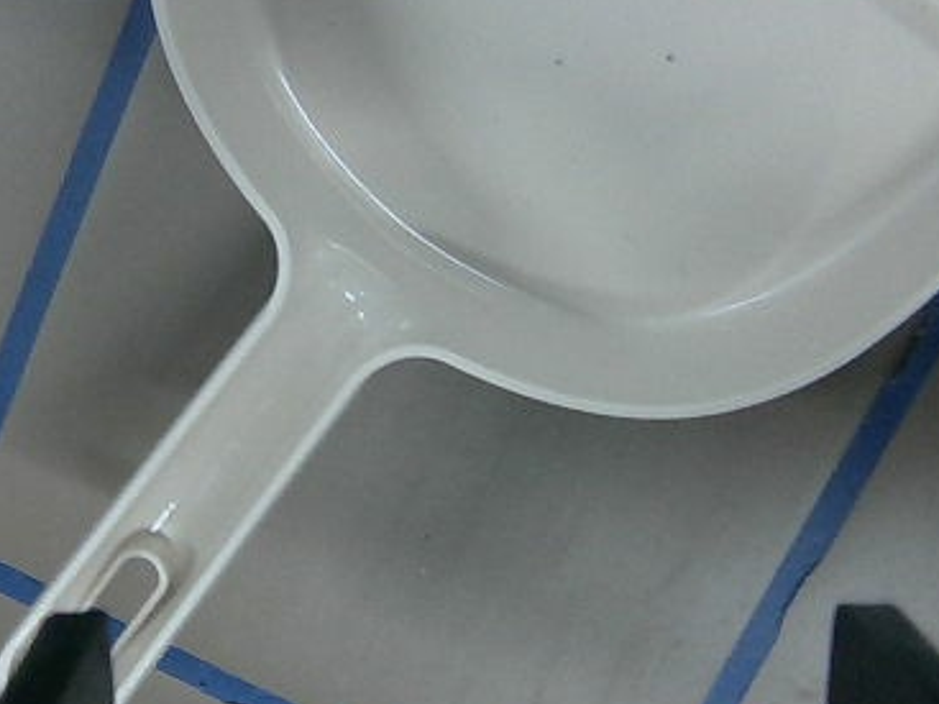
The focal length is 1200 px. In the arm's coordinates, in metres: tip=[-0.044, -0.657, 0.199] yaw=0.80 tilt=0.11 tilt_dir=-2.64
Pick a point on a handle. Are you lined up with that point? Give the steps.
Handle: at (326, 331)
Spot straight below the gripper: (506, 361)
Gap right in the image: about -0.048 m
Gap up in the image: about 0.011 m
Image right, in the arm's axes = (cos(yaw), sin(yaw)) = (cos(0.80), sin(0.80)) = (0.697, 0.717)
Image up, in the arm's axes = (-sin(yaw), cos(yaw)) = (-0.717, 0.697)
Move = gap right * image right + gap up * image up = -0.048 * (0.697, 0.717) + 0.011 * (-0.717, 0.697) = (-0.041, -0.027) m
Goal = tip + move = (-0.044, -0.657) + (-0.041, -0.027) = (-0.085, -0.684) m
Distance to move = sqrt((-0.041)^2 + (-0.027)^2) = 0.049 m
Lined up (within 0.02 m)? 0.049 >= 0.02, so no
